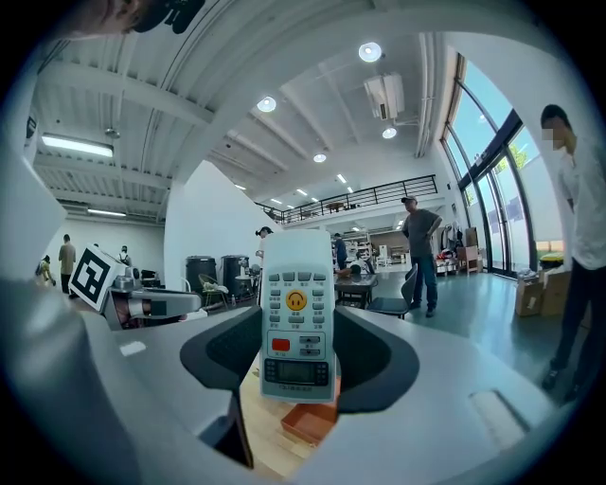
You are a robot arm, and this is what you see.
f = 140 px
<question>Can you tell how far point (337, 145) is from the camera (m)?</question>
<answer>5.8 metres</answer>
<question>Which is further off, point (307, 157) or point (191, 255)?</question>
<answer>point (307, 157)</answer>
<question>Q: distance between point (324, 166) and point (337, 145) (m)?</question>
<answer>1.2 metres</answer>
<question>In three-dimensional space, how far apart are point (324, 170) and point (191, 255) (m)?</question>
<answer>6.7 metres</answer>
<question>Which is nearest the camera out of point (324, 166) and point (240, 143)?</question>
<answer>point (240, 143)</answer>
